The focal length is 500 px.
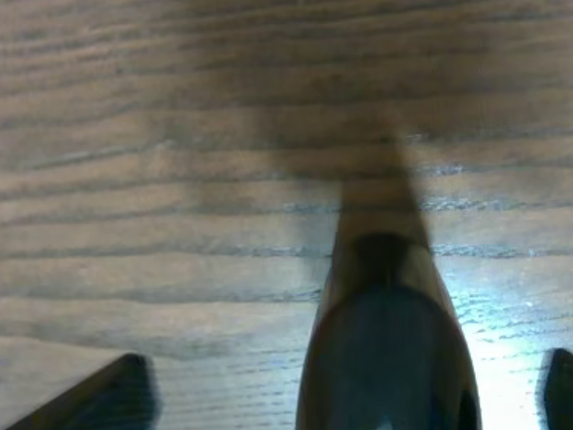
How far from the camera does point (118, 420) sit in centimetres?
8.9

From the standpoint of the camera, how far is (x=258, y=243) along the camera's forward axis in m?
0.157

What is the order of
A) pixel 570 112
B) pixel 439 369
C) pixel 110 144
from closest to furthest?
pixel 439 369, pixel 570 112, pixel 110 144

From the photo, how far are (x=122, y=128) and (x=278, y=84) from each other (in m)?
0.050

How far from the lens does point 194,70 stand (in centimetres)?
14.9

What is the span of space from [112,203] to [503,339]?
13.0cm

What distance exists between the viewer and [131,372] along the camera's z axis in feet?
0.309

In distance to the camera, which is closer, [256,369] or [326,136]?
[326,136]

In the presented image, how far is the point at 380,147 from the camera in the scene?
5.66 inches

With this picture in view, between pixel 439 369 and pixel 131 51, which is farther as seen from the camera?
pixel 131 51

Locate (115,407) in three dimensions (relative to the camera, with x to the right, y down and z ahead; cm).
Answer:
(-2.9, 3.3, 8.8)

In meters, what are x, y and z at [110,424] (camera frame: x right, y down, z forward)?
(-0.029, 0.035, 0.087)

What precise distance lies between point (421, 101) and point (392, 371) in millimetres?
89

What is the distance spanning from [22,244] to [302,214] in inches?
3.70

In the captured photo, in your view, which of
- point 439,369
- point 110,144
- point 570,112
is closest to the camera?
point 439,369

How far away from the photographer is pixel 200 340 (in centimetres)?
16.7

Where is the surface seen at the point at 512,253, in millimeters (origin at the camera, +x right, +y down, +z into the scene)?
(68, 12, 143)

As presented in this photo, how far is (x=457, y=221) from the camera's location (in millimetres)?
144

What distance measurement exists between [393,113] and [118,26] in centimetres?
8.6

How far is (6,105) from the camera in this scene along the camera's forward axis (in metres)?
0.162

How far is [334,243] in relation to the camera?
0.152 m

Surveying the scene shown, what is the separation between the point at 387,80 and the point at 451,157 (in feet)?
0.096

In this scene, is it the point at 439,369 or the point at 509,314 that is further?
the point at 509,314
